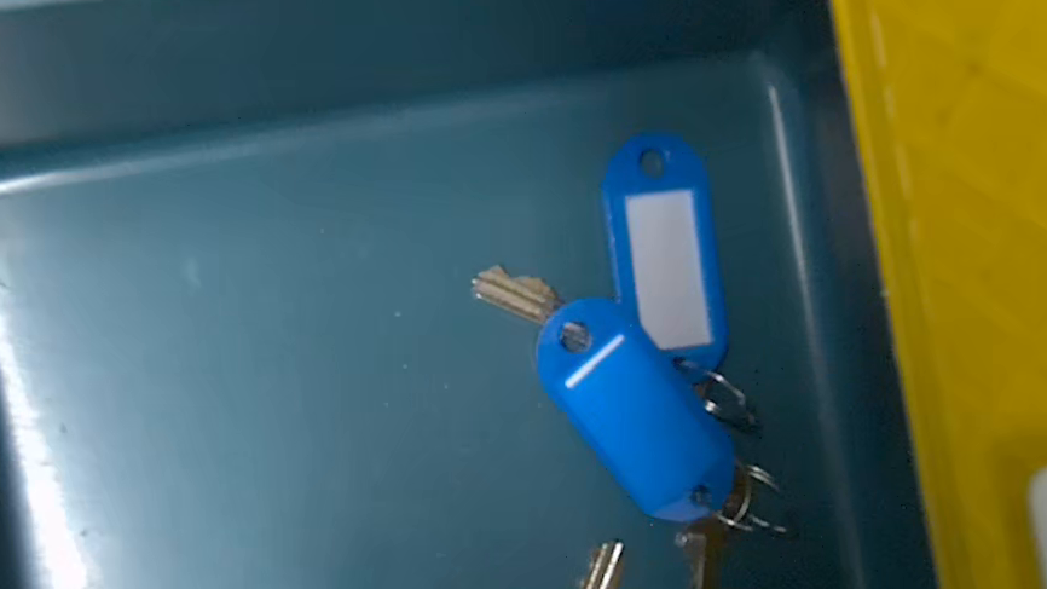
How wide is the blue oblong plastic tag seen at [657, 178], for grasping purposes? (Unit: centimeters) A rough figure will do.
To fit around the blue oblong plastic tag seen at [657, 178], the fingers should spread 2cm.
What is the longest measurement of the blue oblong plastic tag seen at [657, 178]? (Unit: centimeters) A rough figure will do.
Judging from the image, the blue oblong plastic tag seen at [657, 178] is about 4cm long.
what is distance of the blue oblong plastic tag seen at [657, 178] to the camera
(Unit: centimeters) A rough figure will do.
The camera sees the blue oblong plastic tag seen at [657, 178] at a depth of 17cm.
